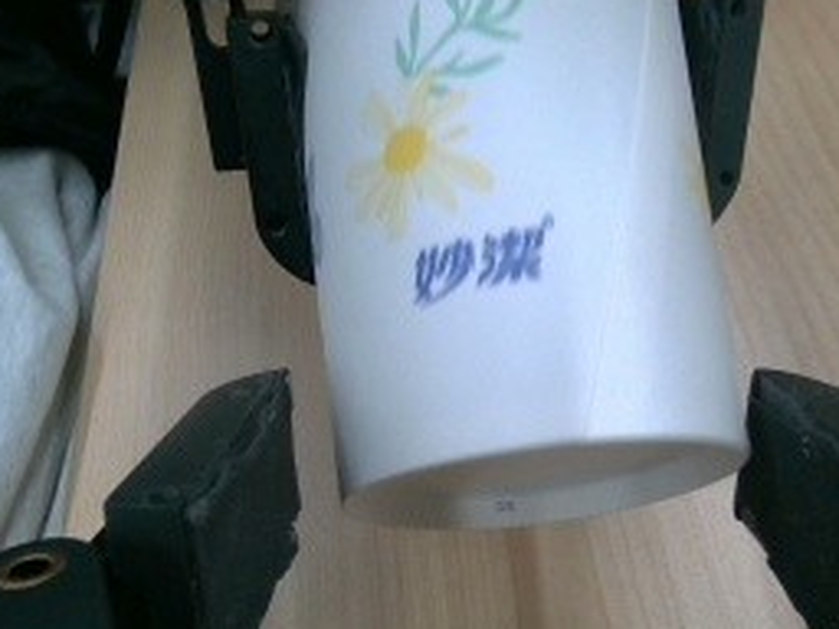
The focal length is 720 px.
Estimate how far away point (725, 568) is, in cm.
16.8
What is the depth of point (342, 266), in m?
0.091
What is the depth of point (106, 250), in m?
0.232
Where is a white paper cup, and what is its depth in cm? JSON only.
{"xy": [535, 404], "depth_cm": 7.9}
